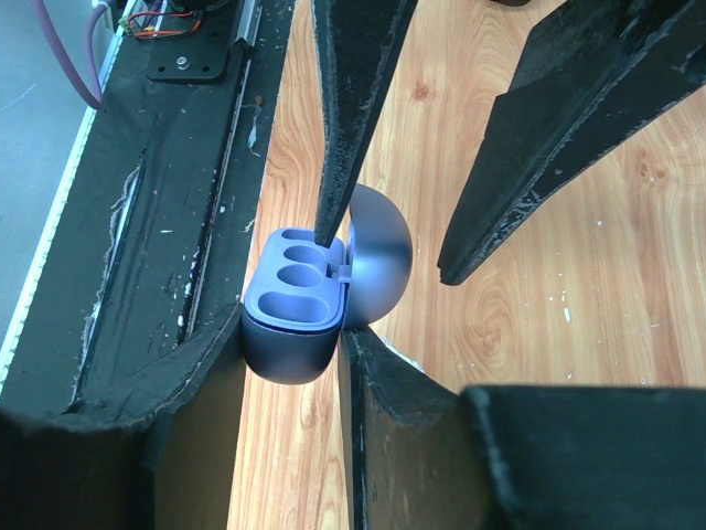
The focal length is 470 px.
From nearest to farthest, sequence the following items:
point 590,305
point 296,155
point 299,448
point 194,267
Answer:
point 299,448
point 590,305
point 194,267
point 296,155

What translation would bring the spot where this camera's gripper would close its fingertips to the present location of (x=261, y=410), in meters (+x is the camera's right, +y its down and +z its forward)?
(-0.038, 0.074, 0.145)

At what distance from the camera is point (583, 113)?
96mm

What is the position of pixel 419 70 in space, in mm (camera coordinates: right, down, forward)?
(53, -158, 387)

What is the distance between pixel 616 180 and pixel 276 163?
0.793ft

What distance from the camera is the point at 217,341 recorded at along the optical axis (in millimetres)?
109

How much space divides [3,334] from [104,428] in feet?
1.15

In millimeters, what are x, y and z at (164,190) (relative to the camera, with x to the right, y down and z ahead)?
(-146, -58, 355)

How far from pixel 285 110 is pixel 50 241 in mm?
210

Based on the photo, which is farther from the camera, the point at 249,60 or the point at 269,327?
the point at 249,60

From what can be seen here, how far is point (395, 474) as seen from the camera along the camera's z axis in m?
0.05

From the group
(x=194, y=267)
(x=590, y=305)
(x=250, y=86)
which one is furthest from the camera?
(x=250, y=86)

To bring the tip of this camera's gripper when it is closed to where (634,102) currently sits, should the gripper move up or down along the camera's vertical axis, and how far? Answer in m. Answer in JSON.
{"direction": "up", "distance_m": 0.048}

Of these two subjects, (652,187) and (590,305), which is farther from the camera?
(652,187)

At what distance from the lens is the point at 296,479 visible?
0.910ft

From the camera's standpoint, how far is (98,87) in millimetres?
383

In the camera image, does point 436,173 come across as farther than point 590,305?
Yes

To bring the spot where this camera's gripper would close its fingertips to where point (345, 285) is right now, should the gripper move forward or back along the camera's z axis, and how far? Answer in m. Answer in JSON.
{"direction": "back", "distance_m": 0.019}

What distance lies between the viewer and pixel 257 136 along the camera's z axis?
378mm

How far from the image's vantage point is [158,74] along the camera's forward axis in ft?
1.29

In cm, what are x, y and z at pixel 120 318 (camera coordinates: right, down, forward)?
(-16.3, 3.7, 31.8)

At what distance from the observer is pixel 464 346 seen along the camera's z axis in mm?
304

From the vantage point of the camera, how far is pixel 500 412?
0.04 meters

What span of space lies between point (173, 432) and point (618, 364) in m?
0.29

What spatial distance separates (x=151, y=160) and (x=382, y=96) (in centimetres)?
31.9

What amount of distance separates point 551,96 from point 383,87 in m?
0.04

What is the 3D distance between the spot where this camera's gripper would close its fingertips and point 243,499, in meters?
0.18
